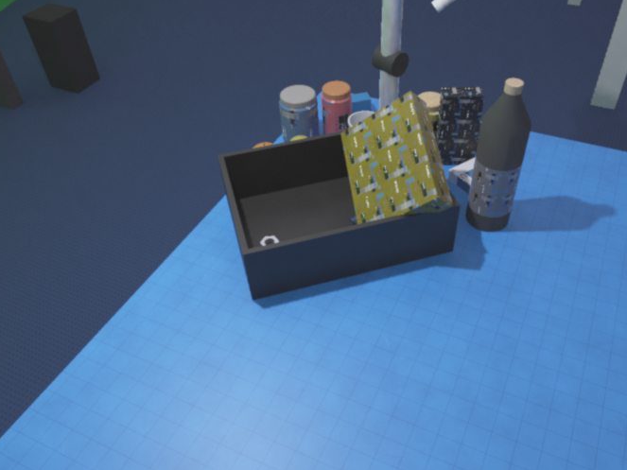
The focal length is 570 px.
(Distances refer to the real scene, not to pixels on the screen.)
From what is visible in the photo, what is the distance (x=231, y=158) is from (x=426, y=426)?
65.0cm

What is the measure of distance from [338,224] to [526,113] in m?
0.422

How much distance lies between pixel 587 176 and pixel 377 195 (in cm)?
53.4

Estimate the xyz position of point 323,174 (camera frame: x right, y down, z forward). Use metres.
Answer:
(0.023, -0.135, 1.273)

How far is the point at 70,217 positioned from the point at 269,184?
126.8cm

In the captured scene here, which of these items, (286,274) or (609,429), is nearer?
(609,429)

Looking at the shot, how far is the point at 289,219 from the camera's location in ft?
3.939

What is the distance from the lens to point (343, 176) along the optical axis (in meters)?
1.292

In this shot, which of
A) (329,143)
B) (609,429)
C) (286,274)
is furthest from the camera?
(329,143)

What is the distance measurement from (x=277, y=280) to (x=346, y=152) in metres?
0.297

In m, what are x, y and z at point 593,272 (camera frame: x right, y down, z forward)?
(0.525, 0.071, 1.050)

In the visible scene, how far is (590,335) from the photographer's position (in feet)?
3.119

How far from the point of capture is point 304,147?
1.211 meters

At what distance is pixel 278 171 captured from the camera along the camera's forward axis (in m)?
1.236

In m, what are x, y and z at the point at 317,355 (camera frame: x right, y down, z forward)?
(0.006, 0.201, 0.957)

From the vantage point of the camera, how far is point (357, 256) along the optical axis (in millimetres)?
1048

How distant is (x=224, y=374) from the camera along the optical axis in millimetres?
941

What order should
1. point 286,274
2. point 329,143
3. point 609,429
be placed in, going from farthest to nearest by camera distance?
point 329,143, point 286,274, point 609,429

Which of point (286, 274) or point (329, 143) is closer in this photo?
point (286, 274)

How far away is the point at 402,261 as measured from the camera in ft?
3.579

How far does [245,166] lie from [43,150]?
171.4cm

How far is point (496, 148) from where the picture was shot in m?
1.009
